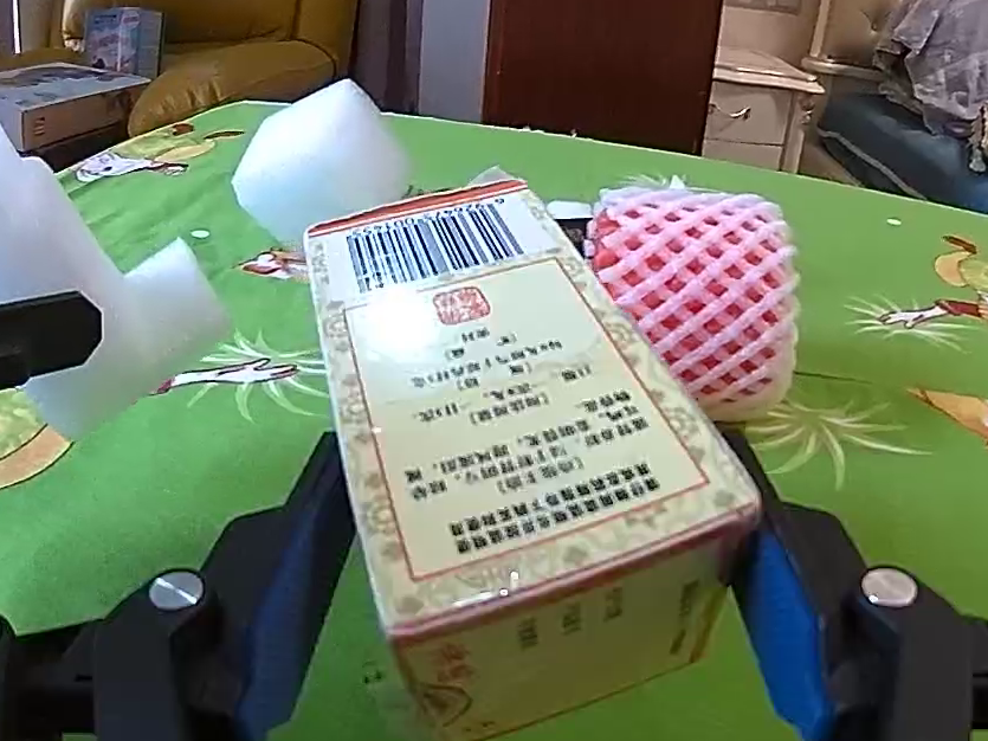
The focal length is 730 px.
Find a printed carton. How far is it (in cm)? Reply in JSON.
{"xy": [527, 437], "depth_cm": 10.0}
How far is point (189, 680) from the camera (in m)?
0.062
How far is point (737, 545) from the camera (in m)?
0.090
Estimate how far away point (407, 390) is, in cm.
10.9
